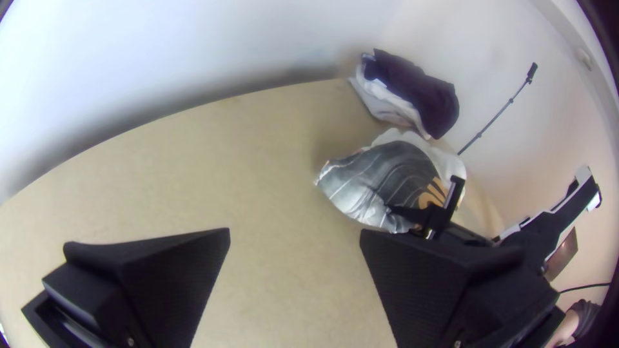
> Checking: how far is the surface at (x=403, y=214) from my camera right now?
I'd estimate 0.27 meters.
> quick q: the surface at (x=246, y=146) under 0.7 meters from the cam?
yes
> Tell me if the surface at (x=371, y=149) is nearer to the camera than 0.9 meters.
yes
